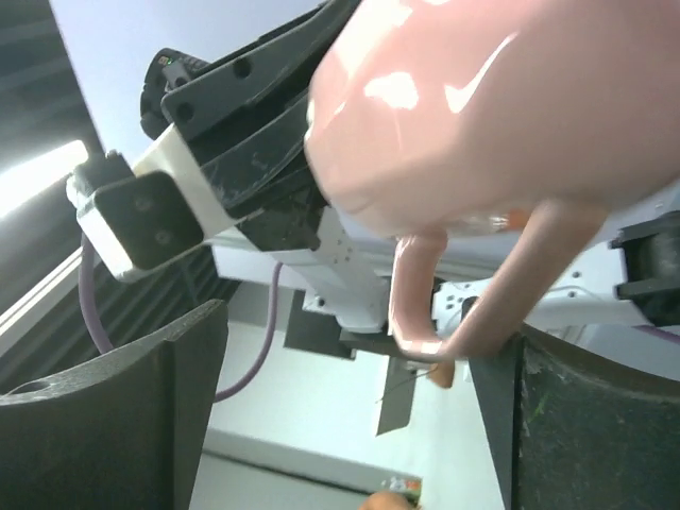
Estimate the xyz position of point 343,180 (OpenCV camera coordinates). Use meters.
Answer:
(-0.001, -0.023, 0.120)

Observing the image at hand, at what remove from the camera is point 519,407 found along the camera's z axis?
0.099 meters

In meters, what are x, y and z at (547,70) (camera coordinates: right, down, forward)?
(0.033, -0.031, 0.068)

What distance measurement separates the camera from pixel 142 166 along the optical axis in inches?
7.85

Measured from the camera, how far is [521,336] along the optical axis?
102 mm

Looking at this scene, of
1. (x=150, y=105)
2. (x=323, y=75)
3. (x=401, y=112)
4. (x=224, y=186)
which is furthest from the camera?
(x=150, y=105)

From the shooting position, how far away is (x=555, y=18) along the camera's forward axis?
6.5cm

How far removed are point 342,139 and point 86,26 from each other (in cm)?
70.6

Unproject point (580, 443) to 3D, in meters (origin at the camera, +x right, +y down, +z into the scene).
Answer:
(0.041, 0.032, 0.073)

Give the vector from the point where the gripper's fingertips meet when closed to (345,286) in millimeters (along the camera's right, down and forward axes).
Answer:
(0, 10, 271)

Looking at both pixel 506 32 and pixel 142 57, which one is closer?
pixel 506 32

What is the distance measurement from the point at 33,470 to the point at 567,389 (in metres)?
0.089

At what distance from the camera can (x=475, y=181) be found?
0.274 feet

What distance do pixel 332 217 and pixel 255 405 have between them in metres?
2.618

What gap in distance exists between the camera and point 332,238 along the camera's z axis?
0.383 metres

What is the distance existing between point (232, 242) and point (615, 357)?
71.6 cm

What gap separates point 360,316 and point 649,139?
0.406 meters

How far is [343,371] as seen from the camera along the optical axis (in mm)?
2888

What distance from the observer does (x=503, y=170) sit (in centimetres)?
7.9

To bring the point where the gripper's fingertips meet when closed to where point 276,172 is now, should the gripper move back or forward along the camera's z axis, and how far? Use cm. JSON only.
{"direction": "forward", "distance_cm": 3.1}

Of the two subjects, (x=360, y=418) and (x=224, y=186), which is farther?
(x=360, y=418)

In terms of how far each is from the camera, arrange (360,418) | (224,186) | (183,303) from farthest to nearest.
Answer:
(183,303) → (360,418) → (224,186)

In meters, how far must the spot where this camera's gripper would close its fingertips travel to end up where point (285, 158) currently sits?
0.069

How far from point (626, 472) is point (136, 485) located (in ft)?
0.297

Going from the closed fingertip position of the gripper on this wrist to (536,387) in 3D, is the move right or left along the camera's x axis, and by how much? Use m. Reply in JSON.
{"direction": "right", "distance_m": 0.042}

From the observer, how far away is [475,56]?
0.241 ft

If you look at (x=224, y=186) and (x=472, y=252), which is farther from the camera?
(x=472, y=252)
